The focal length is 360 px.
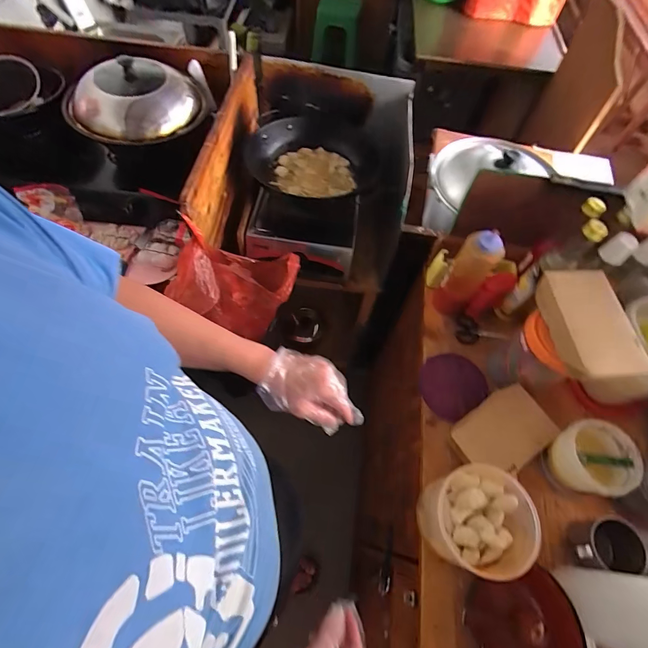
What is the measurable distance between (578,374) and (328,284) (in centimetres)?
62.0

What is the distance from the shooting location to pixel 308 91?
3.173 ft

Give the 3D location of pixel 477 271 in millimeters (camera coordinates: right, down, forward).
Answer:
(293, -101, 694)

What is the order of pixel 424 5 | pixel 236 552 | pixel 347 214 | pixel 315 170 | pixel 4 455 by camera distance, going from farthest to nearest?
pixel 424 5 > pixel 315 170 > pixel 347 214 > pixel 236 552 > pixel 4 455

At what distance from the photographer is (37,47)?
99.5cm

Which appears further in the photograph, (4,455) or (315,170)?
(315,170)

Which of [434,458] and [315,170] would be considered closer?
[434,458]

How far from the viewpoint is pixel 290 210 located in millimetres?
918

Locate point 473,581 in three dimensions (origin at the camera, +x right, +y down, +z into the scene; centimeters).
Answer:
(23.2, 40.1, 56.5)

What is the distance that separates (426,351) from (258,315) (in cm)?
39.3

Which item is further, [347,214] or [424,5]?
[424,5]

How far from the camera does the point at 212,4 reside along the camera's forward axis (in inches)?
74.41

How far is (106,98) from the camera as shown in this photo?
88.5cm

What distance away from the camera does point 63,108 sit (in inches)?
33.73

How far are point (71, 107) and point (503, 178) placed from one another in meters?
0.996

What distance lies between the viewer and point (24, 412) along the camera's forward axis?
0.618 ft

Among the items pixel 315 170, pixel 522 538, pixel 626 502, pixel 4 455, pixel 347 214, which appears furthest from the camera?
pixel 315 170

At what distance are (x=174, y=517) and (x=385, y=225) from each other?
786 millimetres

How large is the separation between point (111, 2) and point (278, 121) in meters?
1.626

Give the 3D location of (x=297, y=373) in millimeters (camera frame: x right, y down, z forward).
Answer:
(-36, 67, 496)

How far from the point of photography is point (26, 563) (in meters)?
0.163

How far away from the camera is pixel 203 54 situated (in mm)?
1009

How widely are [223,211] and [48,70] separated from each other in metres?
0.639
